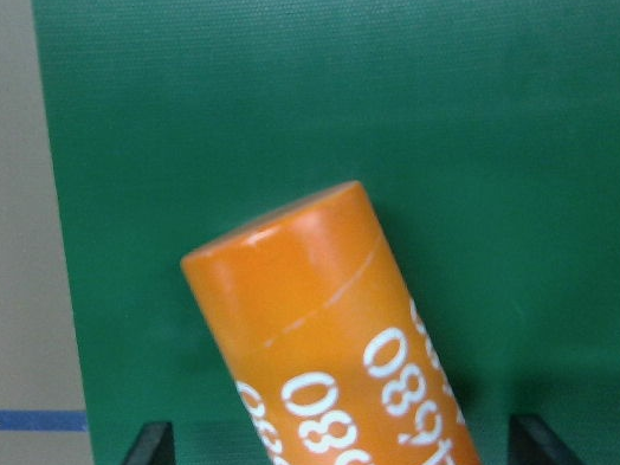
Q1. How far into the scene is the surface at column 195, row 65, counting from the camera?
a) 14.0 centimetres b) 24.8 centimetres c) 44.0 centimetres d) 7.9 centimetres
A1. a)

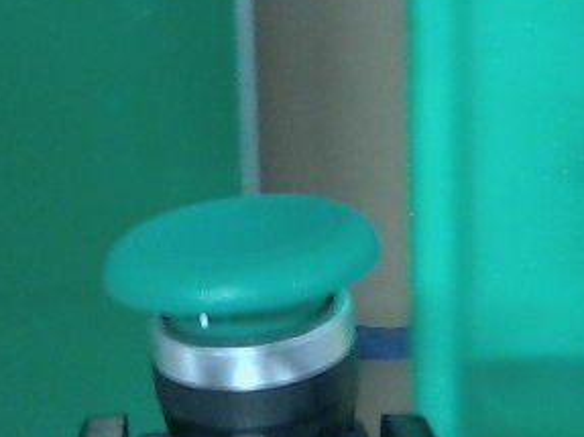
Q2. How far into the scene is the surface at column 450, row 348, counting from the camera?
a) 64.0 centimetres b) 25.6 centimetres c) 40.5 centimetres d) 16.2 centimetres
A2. b)

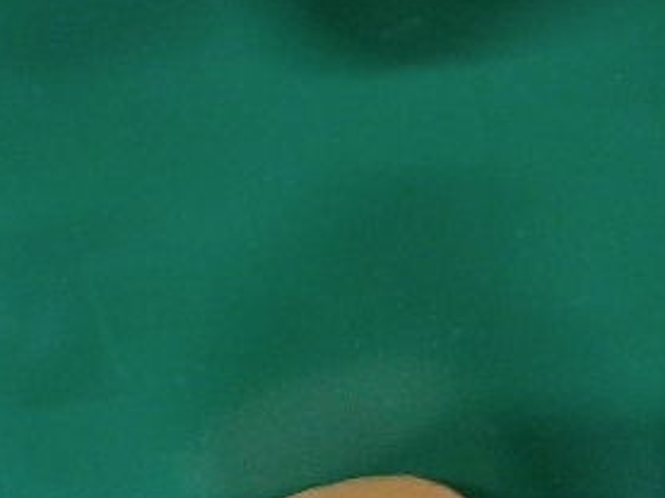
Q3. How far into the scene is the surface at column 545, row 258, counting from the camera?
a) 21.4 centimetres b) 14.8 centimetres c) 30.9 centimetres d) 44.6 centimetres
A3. b)

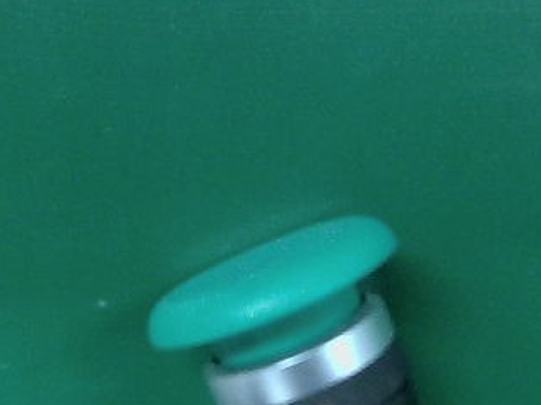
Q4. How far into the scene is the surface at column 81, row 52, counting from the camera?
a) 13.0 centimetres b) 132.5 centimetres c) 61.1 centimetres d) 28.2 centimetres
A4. a)

